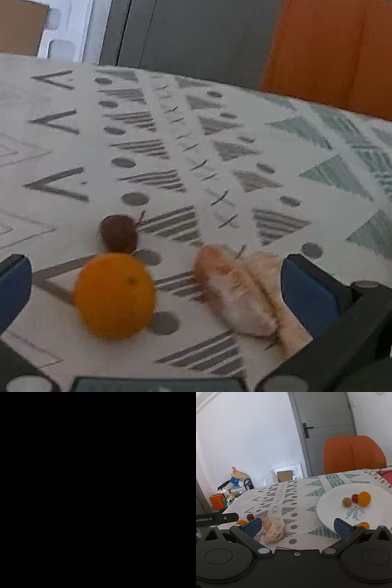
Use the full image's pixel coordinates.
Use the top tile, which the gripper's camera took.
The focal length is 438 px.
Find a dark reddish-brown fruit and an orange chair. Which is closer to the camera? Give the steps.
Dark reddish-brown fruit: at (118, 231), depth ~ 25.0 cm
Orange chair: at (356, 46), depth ~ 79.9 cm
Comparison: 25.0 < 79.9
Closer to the camera: dark reddish-brown fruit
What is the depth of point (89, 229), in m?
0.263
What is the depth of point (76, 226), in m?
0.264
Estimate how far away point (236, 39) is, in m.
1.736
